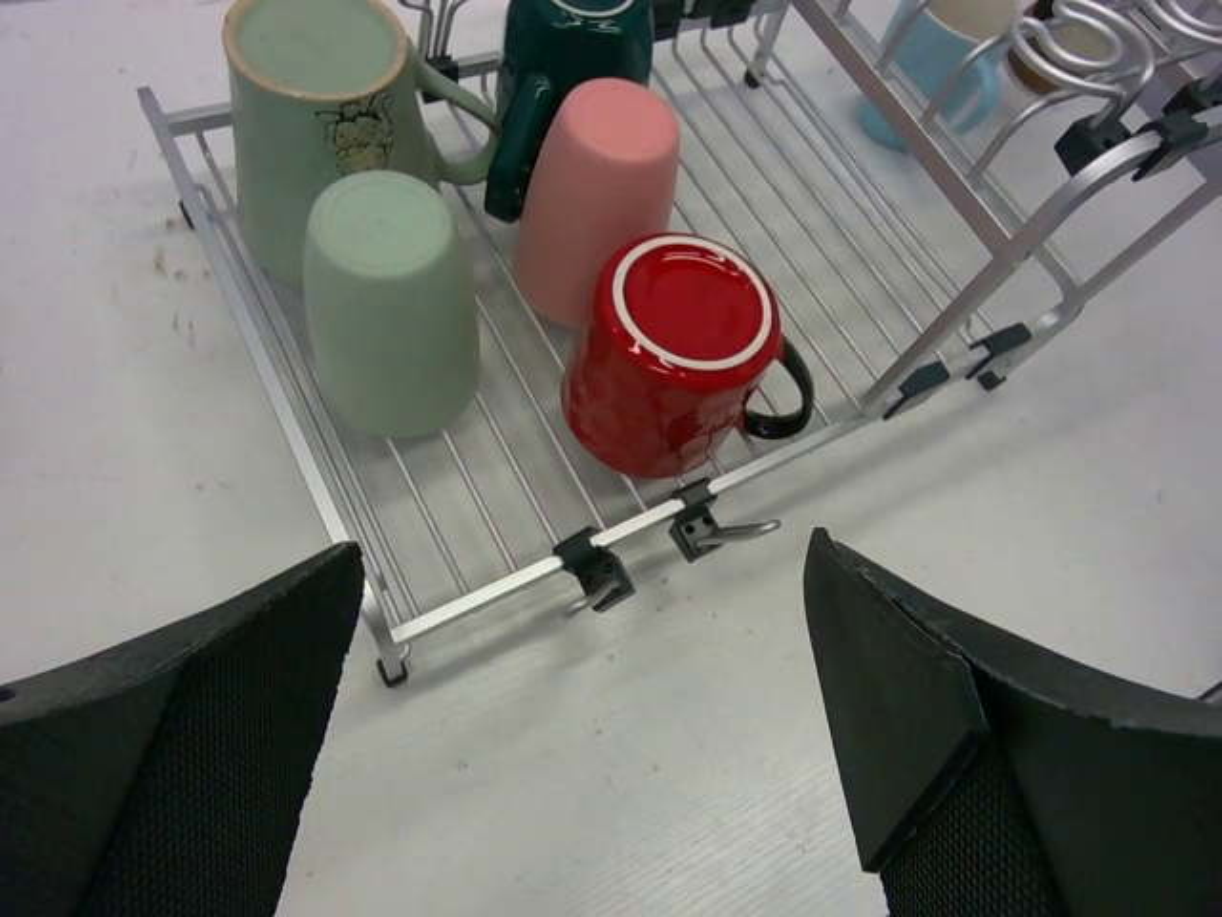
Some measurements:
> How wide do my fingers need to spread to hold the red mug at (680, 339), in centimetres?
I'd put it at 10.5 cm.
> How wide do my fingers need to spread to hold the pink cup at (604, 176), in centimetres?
I'd put it at 6.6 cm.
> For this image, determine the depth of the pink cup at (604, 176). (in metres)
Close to 0.317 m.
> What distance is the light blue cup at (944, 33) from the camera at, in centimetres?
Roughly 48.2 cm.
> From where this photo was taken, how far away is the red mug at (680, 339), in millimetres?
Close to 305 mm.
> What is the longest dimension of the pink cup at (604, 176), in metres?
It measures roughly 0.121 m.
